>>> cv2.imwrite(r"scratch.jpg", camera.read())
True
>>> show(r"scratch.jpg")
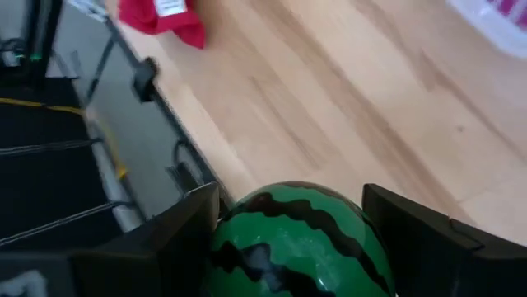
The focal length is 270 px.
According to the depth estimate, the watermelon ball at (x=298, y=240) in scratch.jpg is 7 centimetres from the camera.
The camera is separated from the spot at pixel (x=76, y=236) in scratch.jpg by 186 centimetres.
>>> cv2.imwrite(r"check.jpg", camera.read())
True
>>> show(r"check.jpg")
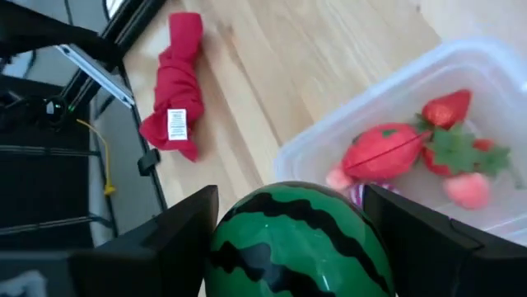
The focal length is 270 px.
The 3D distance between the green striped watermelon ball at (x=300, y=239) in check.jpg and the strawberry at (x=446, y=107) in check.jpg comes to 20 centimetres.
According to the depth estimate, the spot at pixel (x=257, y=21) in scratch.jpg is 25 centimetres from the camera.
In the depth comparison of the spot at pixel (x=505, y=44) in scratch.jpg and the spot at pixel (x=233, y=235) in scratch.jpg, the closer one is the spot at pixel (x=233, y=235) in scratch.jpg.
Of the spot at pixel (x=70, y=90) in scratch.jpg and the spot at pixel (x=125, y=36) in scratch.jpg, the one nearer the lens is the spot at pixel (x=125, y=36) in scratch.jpg.
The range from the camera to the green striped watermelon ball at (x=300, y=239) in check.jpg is 7 centimetres.
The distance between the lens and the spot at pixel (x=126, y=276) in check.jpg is 5 centimetres.
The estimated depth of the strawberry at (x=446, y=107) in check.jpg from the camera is 21 centimetres.
